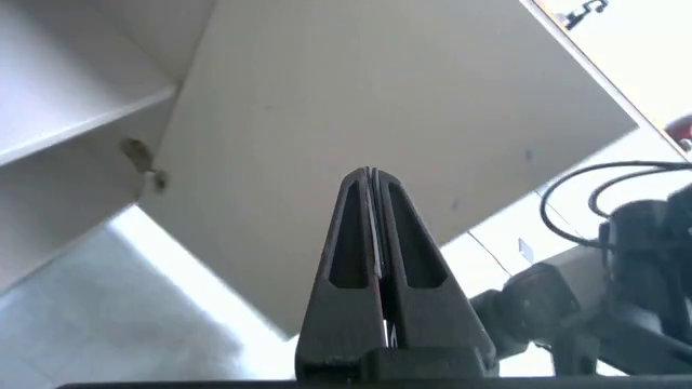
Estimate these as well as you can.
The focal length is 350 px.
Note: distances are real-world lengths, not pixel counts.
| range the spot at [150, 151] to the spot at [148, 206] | 5.2 inches |
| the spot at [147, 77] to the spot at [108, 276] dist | 14.5 inches |
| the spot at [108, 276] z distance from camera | 24.2 inches |
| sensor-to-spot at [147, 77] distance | 18.1 inches |
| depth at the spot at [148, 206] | 25.7 inches |
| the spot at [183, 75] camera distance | 18.8 inches |
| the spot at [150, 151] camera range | 22.5 inches |
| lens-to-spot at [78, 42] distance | 16.1 inches |
